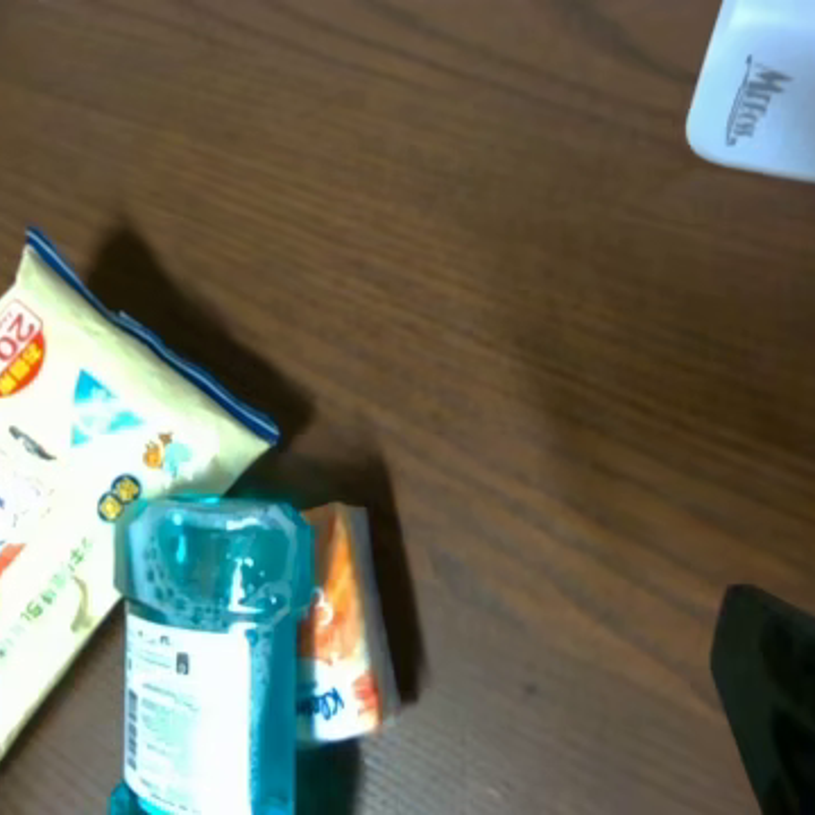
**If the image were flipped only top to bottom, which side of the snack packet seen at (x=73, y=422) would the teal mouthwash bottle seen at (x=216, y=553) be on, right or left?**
right

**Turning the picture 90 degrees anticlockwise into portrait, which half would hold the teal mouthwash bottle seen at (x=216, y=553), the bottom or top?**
bottom

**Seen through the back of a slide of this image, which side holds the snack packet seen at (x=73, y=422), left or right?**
right

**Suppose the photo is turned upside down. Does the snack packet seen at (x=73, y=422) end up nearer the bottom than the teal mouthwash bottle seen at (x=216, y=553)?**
yes

